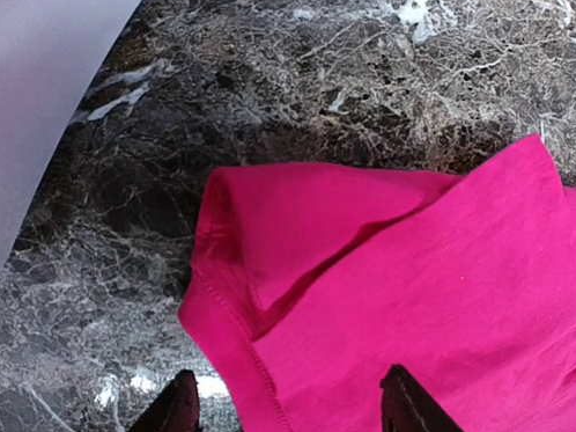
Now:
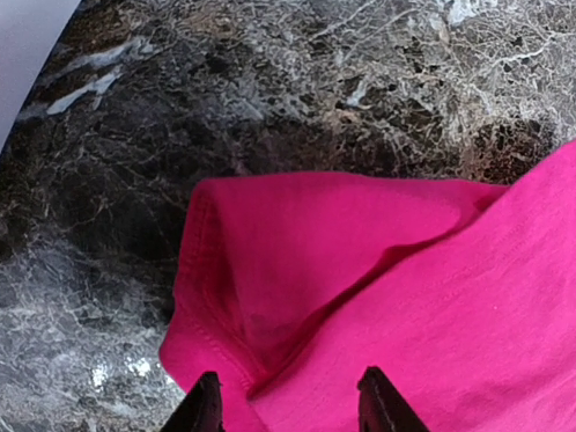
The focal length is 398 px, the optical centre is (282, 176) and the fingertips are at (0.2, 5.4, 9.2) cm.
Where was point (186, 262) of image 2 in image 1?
[201, 237]
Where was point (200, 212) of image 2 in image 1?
[213, 196]
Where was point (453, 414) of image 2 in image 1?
[434, 378]
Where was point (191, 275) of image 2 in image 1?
[205, 247]
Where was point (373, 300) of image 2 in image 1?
[352, 267]
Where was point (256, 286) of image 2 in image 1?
[257, 248]
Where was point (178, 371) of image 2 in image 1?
[194, 327]
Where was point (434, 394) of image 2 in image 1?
[415, 358]
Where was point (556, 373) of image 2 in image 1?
[529, 344]
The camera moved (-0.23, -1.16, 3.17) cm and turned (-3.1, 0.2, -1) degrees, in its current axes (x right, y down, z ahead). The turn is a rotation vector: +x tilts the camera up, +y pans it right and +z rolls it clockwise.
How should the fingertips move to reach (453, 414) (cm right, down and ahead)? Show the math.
In image 1: (434, 378)
Lens distortion: too large to triangulate
Depth by eye ~ 13.5 cm
Right of the camera ~ 7.2 cm
Down from the camera ~ 9.9 cm
Offset = (right, down, depth) - fingertips = (7.2, 9.9, 13.5) - (0.2, 5.4, 9.2) = (7.0, 4.5, 4.3) cm
Is that point where the fingertips would close? no
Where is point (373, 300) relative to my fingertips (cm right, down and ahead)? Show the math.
In image 1: (352, 267)
Lens distortion: too large to triangulate
Depth by eye ~ 11.5 cm
Right of the camera ~ 2.8 cm
Down from the camera ~ 3.8 cm
Offset = (right, down, depth) - fingertips = (2.8, 3.8, 11.5) - (0.2, 5.4, 9.2) = (2.6, -1.6, 2.3) cm
Is that point where the fingertips would close? no
